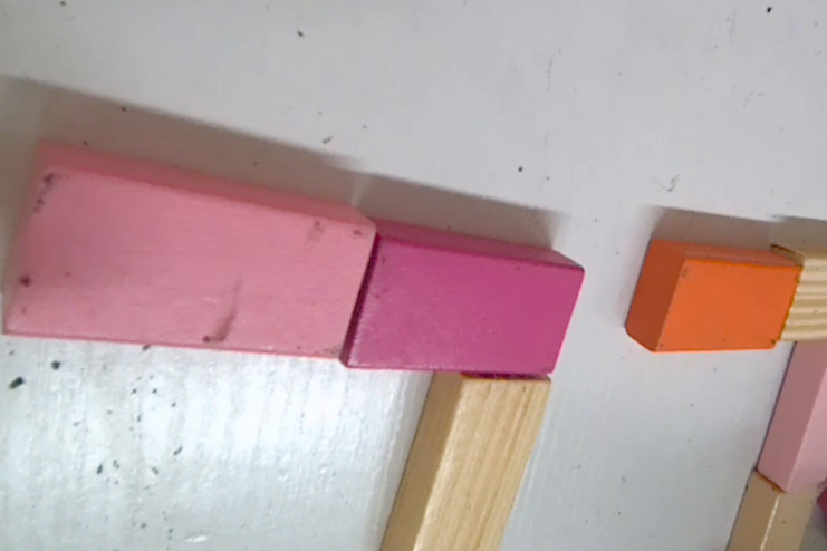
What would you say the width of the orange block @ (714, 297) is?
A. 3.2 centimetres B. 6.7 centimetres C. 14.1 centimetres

A.

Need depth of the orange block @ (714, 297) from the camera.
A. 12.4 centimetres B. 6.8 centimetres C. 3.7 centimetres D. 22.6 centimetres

D.

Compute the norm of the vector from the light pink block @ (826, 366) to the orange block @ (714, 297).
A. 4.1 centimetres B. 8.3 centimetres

B.

